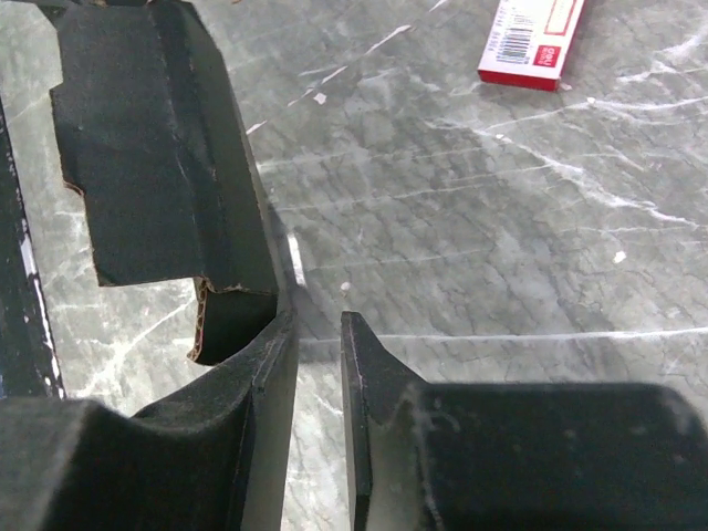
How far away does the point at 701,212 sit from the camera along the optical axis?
0.205 m

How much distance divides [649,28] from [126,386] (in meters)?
0.352

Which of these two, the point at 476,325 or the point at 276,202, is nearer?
the point at 476,325

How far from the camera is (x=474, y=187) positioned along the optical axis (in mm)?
242

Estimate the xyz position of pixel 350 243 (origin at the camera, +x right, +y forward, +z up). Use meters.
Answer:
(-0.002, 0.263, 0.012)

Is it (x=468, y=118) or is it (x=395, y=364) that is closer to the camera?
(x=395, y=364)

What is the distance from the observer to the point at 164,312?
0.305 metres

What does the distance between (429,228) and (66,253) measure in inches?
10.60

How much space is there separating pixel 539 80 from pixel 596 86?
0.089 feet

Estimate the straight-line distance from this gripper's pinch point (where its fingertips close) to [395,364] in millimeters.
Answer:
54

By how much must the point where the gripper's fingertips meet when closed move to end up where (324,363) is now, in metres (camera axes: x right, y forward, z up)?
(-0.005, 0.111, -0.035)

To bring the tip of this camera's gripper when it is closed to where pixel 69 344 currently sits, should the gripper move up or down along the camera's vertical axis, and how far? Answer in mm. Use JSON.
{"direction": "down", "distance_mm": 38}

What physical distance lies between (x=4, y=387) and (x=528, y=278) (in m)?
0.377

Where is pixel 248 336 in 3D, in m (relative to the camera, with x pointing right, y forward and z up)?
(-0.031, 0.138, -0.021)

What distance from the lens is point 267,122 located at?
0.292 meters

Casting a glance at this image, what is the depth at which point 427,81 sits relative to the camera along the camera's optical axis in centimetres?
25.7

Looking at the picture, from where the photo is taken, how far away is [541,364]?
22.1cm

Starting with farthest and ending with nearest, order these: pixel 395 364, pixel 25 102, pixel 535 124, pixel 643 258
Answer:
pixel 25 102 → pixel 535 124 → pixel 643 258 → pixel 395 364

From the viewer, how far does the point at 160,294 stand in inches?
12.12

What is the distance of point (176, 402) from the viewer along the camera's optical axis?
0.259ft

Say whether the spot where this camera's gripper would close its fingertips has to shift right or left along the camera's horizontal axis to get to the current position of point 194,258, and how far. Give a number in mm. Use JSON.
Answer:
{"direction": "left", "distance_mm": 31}

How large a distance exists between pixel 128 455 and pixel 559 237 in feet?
0.719

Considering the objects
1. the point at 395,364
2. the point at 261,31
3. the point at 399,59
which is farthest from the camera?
the point at 261,31

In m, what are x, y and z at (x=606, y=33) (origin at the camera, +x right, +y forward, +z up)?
(0.119, 0.227, 0.109)

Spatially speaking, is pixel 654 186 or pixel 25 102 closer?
pixel 654 186

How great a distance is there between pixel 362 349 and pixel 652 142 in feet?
0.603

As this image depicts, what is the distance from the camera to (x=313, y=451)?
0.843 feet
